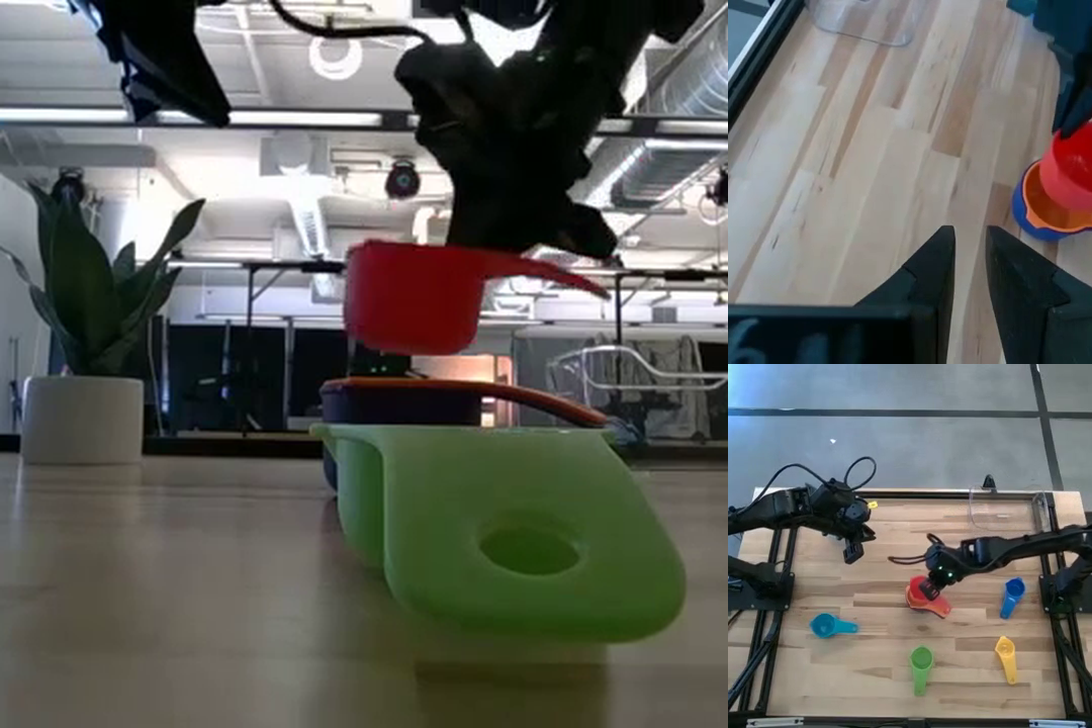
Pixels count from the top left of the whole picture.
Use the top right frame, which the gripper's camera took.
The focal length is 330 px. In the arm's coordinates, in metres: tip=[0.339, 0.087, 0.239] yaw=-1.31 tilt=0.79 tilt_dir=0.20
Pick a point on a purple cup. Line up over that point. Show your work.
Purple cup: pixel (1031, 225)
Going straight down, the gripper lands at: (940, 306)
Error right in the image ≈ 0.090 m
Error up in the image ≈ 0.074 m
Image right, in the arm's axes = (cos(yaw), sin(yaw)) = (cos(-1.31), sin(-1.31)) = (0.258, -0.966)
Image up, in the arm's axes = (-sin(yaw), cos(yaw)) = (0.966, 0.258)
Move = error right × image right + error up × image up = 0.090 × (0.258, -0.966) + 0.074 × (0.966, 0.258) = (0.095, -0.068) m
Goal = tip + move = (0.339, 0.087) + (0.095, -0.068) = (0.434, 0.019) m
Length of the move = √(0.095² + (-0.068)²) = 0.117 m
Lined up already (within 0.02 m)? 0.117 ≥ 0.02, so no
